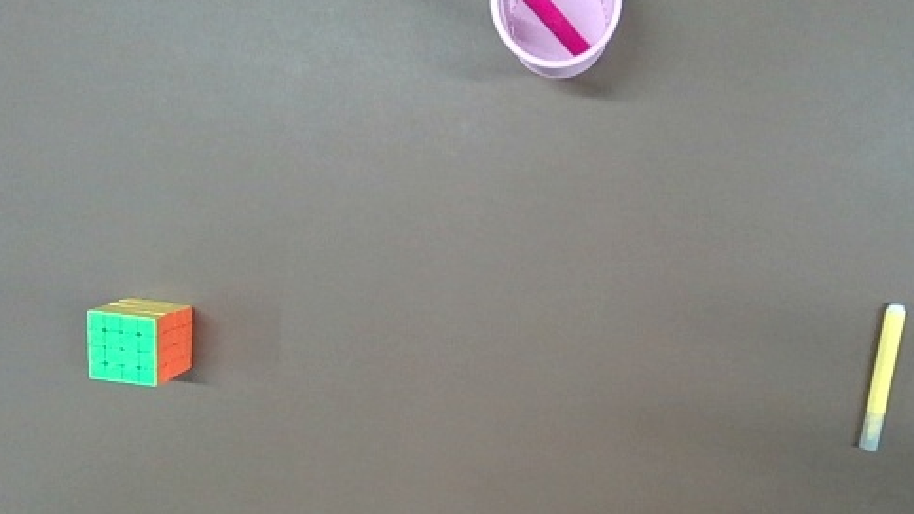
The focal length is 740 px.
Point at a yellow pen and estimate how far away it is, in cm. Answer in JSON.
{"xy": [892, 319], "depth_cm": 62.5}
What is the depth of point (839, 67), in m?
0.589
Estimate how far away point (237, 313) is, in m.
0.659
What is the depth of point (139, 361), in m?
0.612
